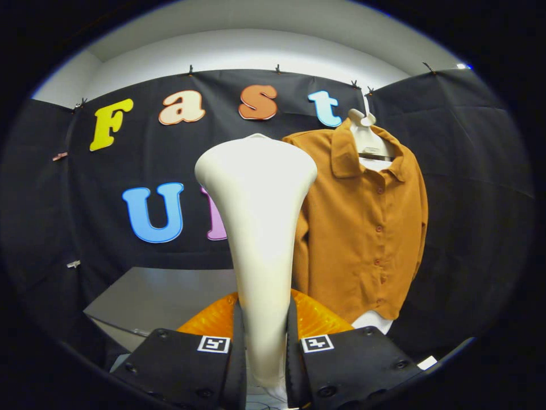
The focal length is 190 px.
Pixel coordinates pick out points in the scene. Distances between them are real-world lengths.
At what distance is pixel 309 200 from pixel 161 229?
29.24 inches

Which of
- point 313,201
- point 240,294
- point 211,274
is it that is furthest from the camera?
point 211,274

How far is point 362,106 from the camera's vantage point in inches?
40.94

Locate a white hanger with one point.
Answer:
(368, 134)

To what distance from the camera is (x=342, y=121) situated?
98.8 centimetres

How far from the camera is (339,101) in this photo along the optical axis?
977mm

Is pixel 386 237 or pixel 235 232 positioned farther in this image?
pixel 386 237

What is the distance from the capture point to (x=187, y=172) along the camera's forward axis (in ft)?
2.57

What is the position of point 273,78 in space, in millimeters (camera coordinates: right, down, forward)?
(14, -841, 841)

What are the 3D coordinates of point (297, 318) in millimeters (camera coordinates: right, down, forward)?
(15, 76, 90)

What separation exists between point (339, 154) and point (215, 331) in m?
0.39

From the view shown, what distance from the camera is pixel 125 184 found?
2.264 feet

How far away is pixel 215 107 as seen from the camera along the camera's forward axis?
2.558 feet

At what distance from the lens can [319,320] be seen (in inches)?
3.35

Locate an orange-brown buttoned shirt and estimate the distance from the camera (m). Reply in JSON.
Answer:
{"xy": [371, 228], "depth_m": 0.392}

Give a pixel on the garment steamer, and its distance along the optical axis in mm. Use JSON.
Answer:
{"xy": [258, 228], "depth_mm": 102}

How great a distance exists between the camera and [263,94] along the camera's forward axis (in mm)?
835

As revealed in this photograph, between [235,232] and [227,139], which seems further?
[227,139]

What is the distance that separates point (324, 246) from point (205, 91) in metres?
0.97

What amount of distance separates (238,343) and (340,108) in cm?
128.5
